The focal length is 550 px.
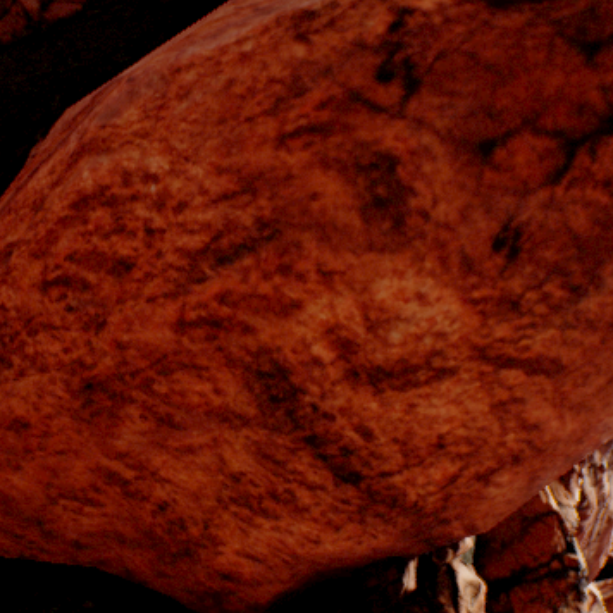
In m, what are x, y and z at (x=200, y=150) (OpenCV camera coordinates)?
(-0.51, -0.73, 2.64)

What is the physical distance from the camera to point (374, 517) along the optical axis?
2988mm

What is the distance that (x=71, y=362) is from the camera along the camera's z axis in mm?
2627

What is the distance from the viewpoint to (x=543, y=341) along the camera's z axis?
8.86ft

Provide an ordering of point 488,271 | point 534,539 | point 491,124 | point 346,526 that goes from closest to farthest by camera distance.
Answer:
point 491,124
point 488,271
point 346,526
point 534,539

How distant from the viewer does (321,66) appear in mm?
2581

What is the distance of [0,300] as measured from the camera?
2.85 meters

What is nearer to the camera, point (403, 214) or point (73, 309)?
point (403, 214)

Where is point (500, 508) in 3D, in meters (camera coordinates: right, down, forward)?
(1.06, 1.14, 3.21)

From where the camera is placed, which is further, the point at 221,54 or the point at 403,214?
the point at 221,54

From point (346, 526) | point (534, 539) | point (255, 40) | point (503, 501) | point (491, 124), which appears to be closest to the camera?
point (491, 124)

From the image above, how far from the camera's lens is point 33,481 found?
9.18ft

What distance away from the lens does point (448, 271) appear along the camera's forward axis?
2524 millimetres

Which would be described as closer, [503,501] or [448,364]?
[448,364]

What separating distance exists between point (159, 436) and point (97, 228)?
1.11 m

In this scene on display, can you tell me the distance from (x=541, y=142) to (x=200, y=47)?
5.48 ft

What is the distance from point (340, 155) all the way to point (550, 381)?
1464 mm

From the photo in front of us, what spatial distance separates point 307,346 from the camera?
260 centimetres

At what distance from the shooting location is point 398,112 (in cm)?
243

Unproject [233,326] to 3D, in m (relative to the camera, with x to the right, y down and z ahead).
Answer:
(-0.34, 0.10, 2.52)

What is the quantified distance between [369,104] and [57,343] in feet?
6.05

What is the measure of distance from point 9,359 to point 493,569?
187 inches

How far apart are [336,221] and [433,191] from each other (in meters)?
0.39
